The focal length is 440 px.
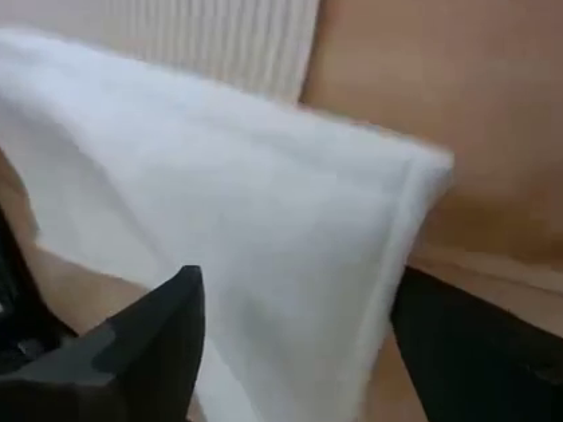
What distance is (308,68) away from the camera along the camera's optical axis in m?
0.125

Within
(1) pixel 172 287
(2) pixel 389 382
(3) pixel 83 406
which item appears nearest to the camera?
(3) pixel 83 406

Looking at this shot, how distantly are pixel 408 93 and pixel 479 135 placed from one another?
0.020 m

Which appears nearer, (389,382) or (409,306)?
(409,306)

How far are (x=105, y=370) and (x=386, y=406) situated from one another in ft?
0.446

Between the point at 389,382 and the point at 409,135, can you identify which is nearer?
the point at 409,135

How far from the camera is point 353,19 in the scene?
0.111 m

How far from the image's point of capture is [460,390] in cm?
7.7

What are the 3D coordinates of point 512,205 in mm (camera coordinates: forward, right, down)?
(104, 55, -1)

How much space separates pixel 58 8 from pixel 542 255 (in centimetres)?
21.8

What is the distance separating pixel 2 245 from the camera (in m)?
0.433

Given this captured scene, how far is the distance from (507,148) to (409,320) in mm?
45

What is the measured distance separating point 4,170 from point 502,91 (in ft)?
1.295

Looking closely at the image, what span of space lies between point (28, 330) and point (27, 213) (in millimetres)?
162

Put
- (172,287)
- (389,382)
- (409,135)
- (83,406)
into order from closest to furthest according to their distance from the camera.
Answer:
(83,406), (172,287), (409,135), (389,382)

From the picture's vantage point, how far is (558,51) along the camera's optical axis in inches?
3.40

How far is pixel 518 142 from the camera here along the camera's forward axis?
98 millimetres

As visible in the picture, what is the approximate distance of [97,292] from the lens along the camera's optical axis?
0.339 m

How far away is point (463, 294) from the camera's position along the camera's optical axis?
0.088m

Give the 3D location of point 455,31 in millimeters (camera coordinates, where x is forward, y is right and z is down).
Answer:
(97, 38, -40)

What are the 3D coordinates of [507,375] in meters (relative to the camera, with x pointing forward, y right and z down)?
(0.065, 0.033, 0.024)

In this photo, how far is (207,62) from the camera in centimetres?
15.1
